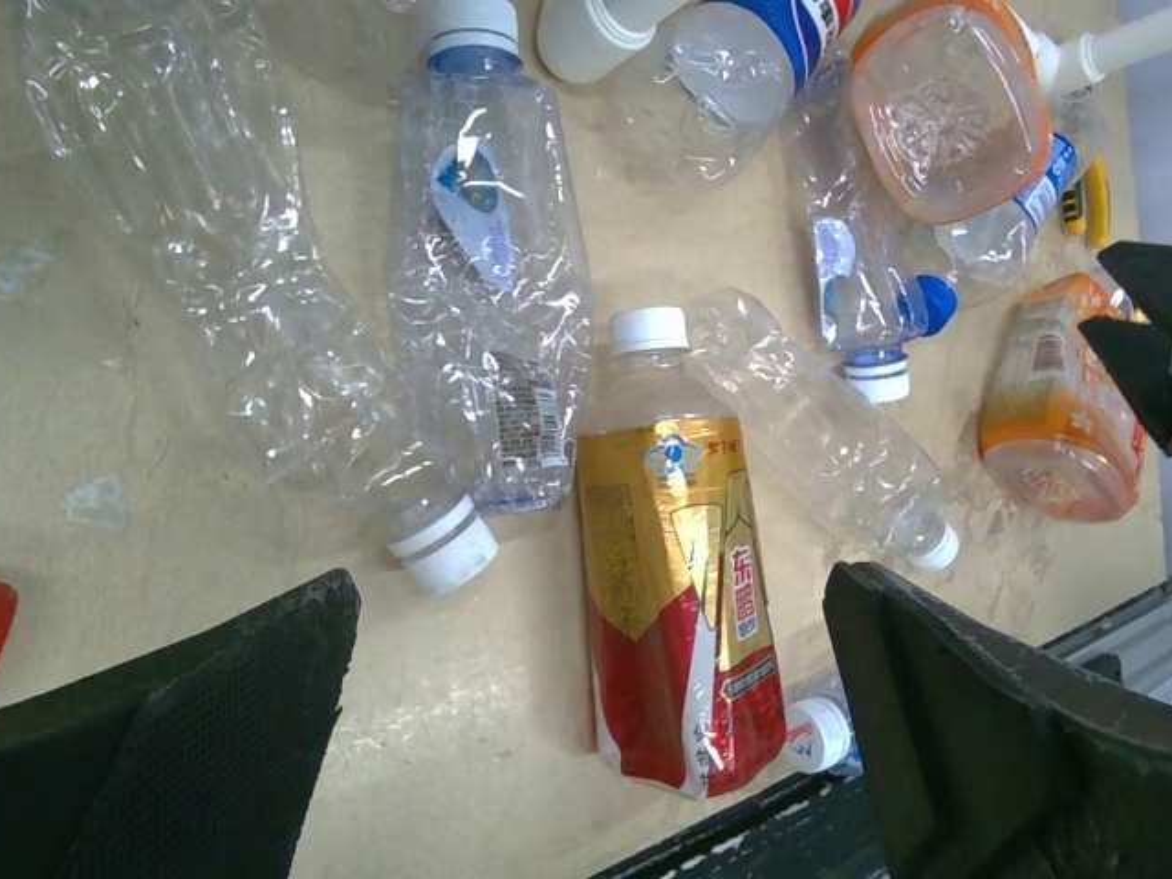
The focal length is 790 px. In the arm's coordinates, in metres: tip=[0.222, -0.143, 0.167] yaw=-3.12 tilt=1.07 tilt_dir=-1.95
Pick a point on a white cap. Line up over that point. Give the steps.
White cap: pixel (643, 328)
Where the gripper would land: (381, 553)
Gap right in the picture ≈ 0.091 m
Gap up in the picture ≈ 0.084 m
Picture right, in the arm's axes = (cos(yaw), sin(yaw)) = (cos(-3.12), sin(-3.12)) = (-1.000, -0.022)
Picture up, in the arm's axes = (-sin(yaw), cos(yaw)) = (0.022, -1.000)
Move = gap right * picture right + gap up * picture up = 0.091 * (-1.000, -0.022) + 0.084 * (0.022, -1.000) = (-0.089, -0.086) m
Target = tip + move = (0.222, -0.143) + (-0.089, -0.086) = (0.133, -0.229) m
Distance to move = sqrt((-0.089)^2 + (-0.086)^2) = 0.124 m
Lined up to begin with (within 0.02 m)? 0.124 >= 0.02, so no
